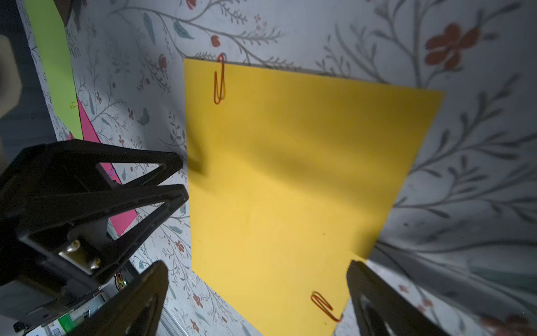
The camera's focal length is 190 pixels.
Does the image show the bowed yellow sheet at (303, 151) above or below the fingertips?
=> above
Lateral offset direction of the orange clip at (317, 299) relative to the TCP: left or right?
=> right
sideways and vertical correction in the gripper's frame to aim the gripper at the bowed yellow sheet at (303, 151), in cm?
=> right 2 cm and up 5 cm
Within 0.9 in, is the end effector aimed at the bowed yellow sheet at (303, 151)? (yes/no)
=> no
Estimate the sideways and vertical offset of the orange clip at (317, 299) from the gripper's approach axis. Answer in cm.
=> right 4 cm and down 4 cm
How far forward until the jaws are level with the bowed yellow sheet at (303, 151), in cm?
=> approx. 3 cm
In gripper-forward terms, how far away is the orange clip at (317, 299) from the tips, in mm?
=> approx. 14 mm
